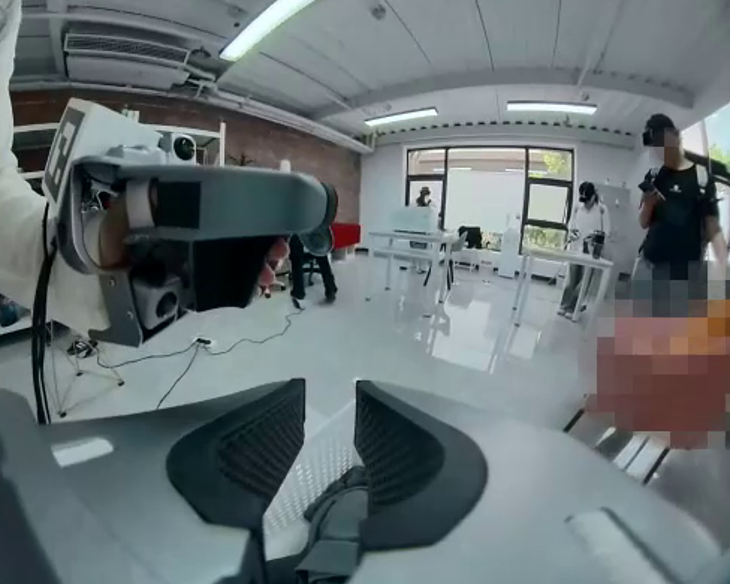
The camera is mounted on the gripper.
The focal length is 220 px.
How far is it from point (480, 391) over to point (471, 77)? In m, please.
3.38 meters
How far is it from point (350, 247) over to point (504, 300)? In m, please.
3.27 meters
How far is it from point (347, 75) over to point (361, 204)? In m, please.
3.35 meters
What's the camera depth reading for point (504, 300)? In m, please.
2.79 meters
Is point (347, 75) nearer to the point the photo was taken from than point (480, 391)? Return a boolean.
false
